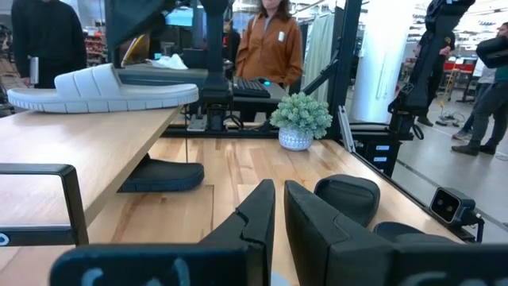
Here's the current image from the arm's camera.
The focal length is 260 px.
Input: Can you tell how far the pale slide is from the camera?
[1] 0.15 m
[2] 0.09 m
[3] 0.24 m
[4] 0.39 m
Output: 4
Input: Gripper needs to go left or right to reach the pale slide?
[1] right
[2] left
Output: 2
